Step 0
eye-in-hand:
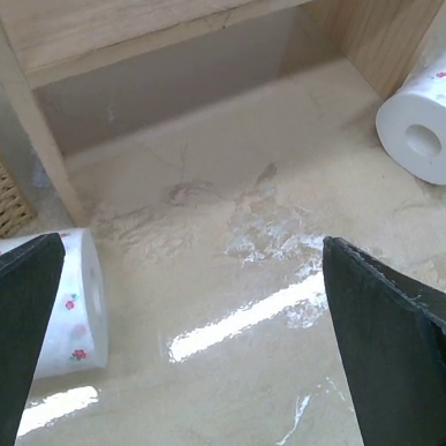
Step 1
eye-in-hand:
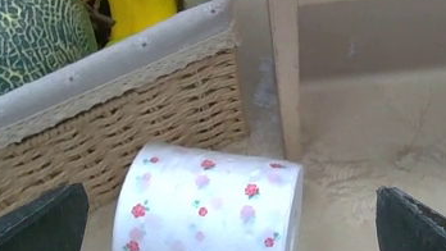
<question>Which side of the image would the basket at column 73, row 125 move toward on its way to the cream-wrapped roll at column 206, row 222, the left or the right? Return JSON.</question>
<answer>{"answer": "right"}</answer>
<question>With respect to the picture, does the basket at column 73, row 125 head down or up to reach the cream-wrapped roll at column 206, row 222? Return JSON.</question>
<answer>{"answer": "down"}</answer>
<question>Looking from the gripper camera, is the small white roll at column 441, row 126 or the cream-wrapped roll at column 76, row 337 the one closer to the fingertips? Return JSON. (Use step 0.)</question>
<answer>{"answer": "cream-wrapped roll"}</answer>
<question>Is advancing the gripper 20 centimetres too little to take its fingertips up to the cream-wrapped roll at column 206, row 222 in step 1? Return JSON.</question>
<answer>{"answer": false}</answer>
